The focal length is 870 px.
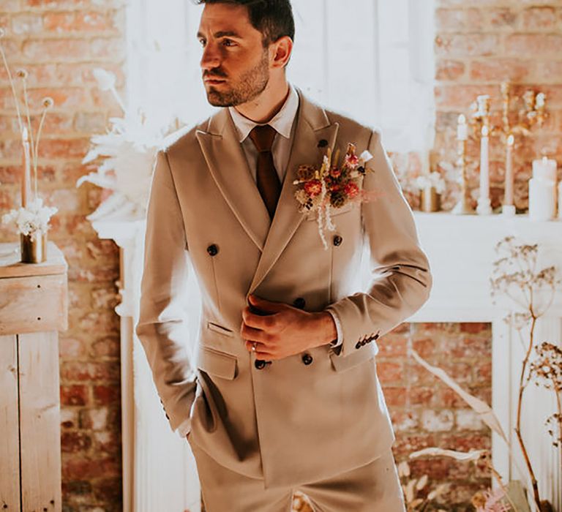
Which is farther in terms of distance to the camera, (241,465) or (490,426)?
(490,426)

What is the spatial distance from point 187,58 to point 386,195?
1.54 meters

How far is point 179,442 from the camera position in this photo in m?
3.22

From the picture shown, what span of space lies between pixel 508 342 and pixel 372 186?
1.54 meters

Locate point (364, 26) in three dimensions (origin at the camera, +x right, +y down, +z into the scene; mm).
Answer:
(315, -870, 3309)

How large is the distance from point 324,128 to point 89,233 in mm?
1487

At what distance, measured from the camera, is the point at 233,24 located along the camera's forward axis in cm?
192

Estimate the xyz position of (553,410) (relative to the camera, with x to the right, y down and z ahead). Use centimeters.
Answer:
(100, 57, 320)

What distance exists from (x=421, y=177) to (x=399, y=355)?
690 millimetres

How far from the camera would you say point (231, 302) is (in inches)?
78.7

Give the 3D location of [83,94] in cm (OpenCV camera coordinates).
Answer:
(-72, -59, 320)

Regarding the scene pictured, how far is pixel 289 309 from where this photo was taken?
6.30 feet

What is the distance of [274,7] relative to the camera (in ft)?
6.44

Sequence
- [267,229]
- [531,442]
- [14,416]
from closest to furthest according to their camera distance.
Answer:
[267,229]
[14,416]
[531,442]

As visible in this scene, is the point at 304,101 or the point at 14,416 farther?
the point at 14,416

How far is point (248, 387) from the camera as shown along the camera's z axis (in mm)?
2004

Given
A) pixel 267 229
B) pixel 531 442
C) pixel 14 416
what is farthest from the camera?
pixel 531 442

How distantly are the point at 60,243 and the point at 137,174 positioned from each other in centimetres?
45

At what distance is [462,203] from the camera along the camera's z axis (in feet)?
10.5

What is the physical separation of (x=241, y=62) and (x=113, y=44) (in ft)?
4.53

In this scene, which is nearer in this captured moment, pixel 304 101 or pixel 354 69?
pixel 304 101

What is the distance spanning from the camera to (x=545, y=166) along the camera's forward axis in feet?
10.1

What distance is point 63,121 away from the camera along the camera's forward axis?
3203mm
